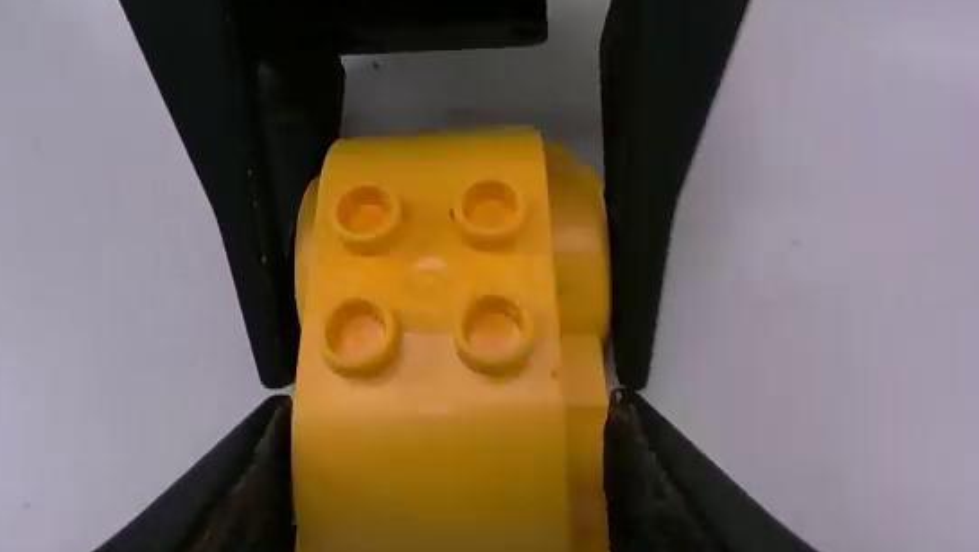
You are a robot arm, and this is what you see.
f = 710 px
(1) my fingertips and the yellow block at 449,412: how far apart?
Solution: 12 millimeters
